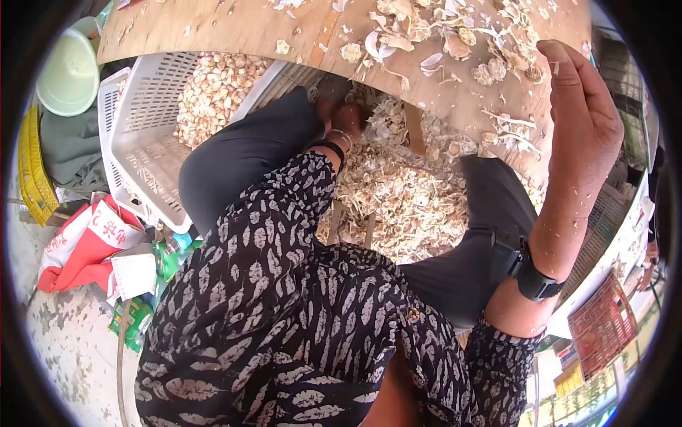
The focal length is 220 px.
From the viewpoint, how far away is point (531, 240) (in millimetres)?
154

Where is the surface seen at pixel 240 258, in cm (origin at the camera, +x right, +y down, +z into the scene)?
(-7.2, 2.9, 14.3)

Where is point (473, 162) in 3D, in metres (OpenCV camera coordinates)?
(0.275, -0.115, 0.384)

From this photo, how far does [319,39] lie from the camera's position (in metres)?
0.153

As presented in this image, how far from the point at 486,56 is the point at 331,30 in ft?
0.500

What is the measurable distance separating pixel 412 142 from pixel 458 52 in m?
0.221

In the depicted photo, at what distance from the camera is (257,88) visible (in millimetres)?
272

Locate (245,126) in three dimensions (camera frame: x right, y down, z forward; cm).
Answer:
(-15.1, -14.3, 29.8)

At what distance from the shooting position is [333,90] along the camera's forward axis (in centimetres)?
50.1

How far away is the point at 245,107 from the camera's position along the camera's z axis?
0.927 ft

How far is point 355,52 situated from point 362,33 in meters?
0.023

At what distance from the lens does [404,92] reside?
173 mm

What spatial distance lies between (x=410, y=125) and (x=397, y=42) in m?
0.210

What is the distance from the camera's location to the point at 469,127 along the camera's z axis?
6.99 inches

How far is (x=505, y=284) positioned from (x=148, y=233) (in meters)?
1.219

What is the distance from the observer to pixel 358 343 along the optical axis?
139mm

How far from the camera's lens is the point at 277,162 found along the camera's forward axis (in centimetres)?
29.3
